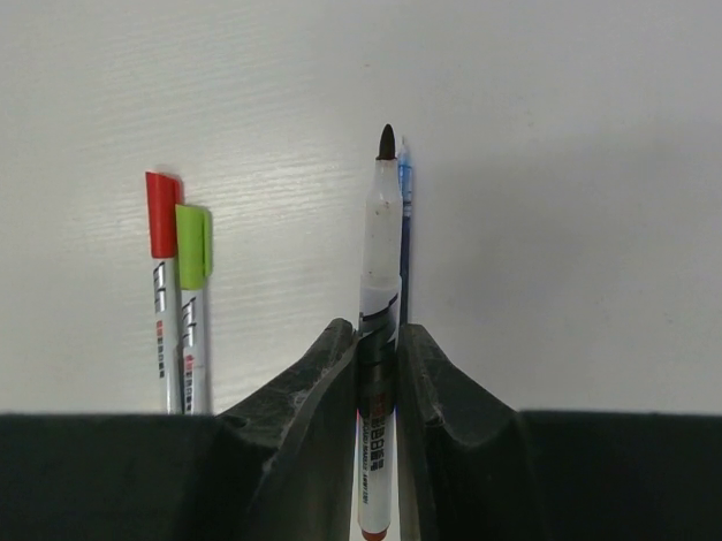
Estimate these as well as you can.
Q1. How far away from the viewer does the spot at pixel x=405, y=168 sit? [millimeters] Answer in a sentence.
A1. The spot at pixel x=405, y=168 is at a depth of 242 millimeters.

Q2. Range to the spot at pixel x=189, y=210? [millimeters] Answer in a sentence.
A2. The range from the camera to the spot at pixel x=189, y=210 is 243 millimeters.

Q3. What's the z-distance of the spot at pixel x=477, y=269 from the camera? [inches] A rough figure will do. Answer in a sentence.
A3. Relative to the camera, the spot at pixel x=477, y=269 sits at a depth of 10 inches.

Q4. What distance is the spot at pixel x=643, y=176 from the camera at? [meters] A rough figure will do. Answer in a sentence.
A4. From where the picture was taken, the spot at pixel x=643, y=176 is about 0.25 meters away.

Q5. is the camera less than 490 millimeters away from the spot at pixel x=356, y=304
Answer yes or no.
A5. yes

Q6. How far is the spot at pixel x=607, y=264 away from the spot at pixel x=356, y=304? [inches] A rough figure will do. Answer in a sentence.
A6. The straight-line distance between the spot at pixel x=607, y=264 and the spot at pixel x=356, y=304 is 5 inches.

